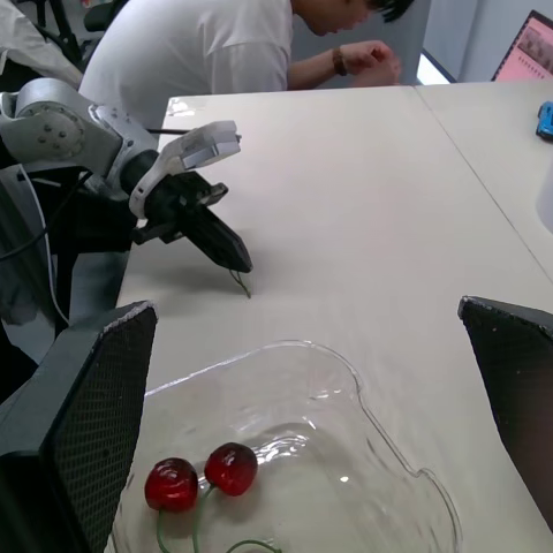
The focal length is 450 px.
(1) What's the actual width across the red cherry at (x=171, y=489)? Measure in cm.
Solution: 3.0 cm or so.
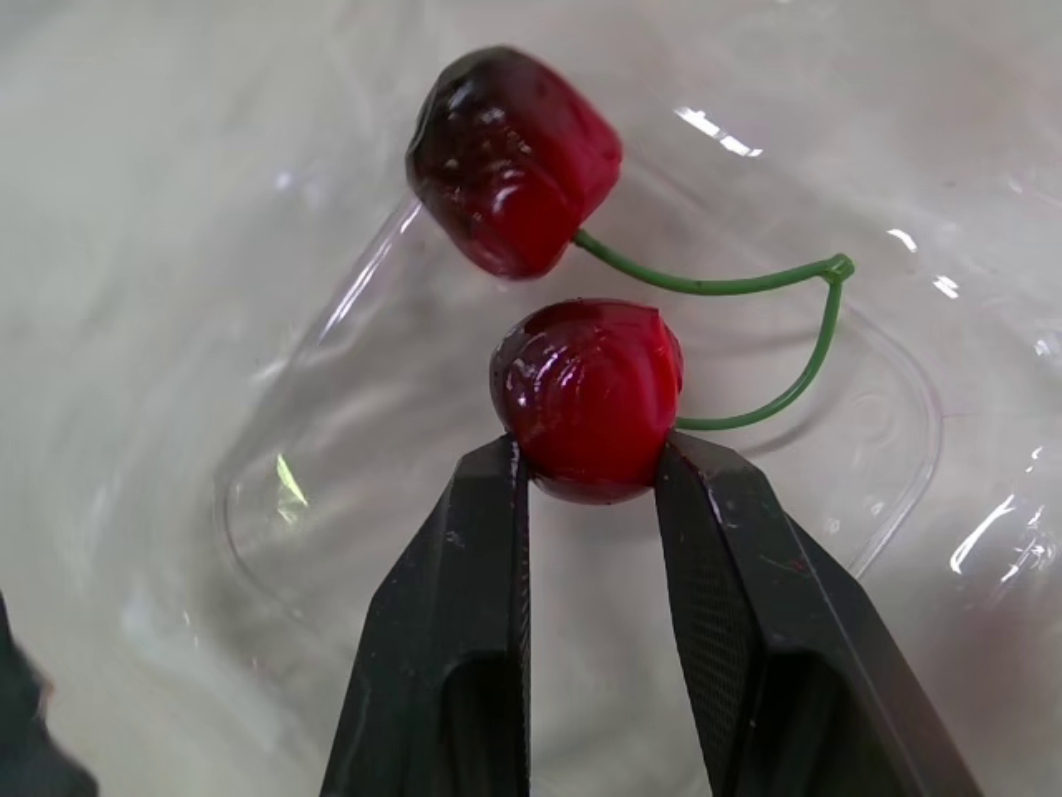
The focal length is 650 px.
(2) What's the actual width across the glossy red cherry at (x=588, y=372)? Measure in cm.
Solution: 2.6 cm or so.
